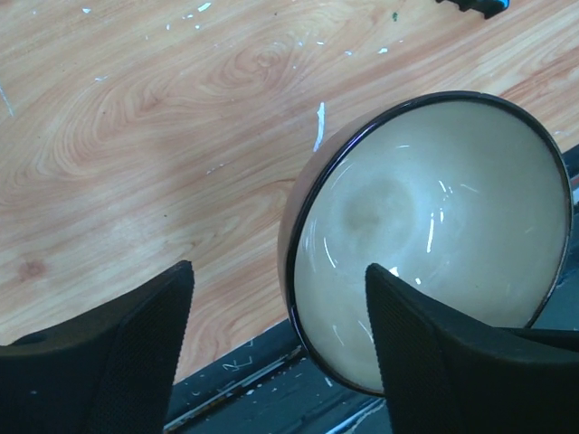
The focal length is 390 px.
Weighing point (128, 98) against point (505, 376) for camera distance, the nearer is point (505, 376).
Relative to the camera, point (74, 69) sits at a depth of twenty-three centimetres.
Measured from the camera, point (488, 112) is fifteen centimetres away.
